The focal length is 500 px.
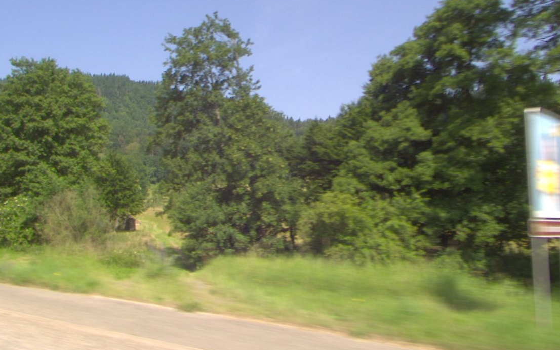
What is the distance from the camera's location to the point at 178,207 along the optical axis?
33.1m

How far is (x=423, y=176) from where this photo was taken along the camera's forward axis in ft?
86.6

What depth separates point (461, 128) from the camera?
26881 millimetres

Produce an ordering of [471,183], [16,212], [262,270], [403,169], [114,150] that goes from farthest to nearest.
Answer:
[114,150] > [16,212] > [403,169] > [471,183] > [262,270]

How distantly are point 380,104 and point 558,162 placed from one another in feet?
89.6

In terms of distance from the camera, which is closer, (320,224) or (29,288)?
(29,288)

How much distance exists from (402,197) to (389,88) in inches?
379

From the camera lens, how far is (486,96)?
89.9 feet

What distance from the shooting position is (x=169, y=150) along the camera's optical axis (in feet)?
128

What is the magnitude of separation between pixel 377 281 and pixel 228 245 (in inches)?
930

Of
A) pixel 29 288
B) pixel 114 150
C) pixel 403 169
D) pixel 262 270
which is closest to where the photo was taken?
pixel 29 288

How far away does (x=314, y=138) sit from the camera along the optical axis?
3488 centimetres

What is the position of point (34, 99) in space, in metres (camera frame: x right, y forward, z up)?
(-24.78, 49.31, 7.33)

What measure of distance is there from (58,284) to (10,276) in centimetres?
129

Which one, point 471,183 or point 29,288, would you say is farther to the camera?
point 471,183

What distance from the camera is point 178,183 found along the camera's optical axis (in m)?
38.8

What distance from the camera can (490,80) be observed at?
2713 centimetres

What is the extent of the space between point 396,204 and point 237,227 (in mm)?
11659

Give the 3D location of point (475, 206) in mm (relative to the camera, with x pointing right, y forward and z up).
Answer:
(10269, 26631, -1588)

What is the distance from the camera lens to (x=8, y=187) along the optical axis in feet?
160

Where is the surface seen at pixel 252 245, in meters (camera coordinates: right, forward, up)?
(-1.77, 31.80, -4.36)

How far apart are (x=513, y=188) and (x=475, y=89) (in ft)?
19.7

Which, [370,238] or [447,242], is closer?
[370,238]
